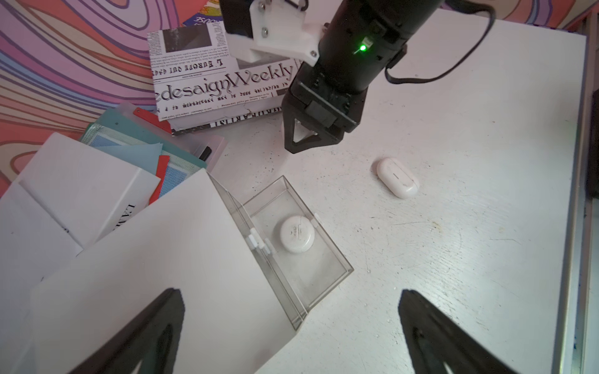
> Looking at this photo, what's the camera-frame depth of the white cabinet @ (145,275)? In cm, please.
~16.7 cm.
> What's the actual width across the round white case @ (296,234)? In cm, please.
~4.8 cm.
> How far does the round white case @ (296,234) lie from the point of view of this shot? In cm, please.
~29.2 cm.
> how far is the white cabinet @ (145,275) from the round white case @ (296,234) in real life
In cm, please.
~17.2 cm.
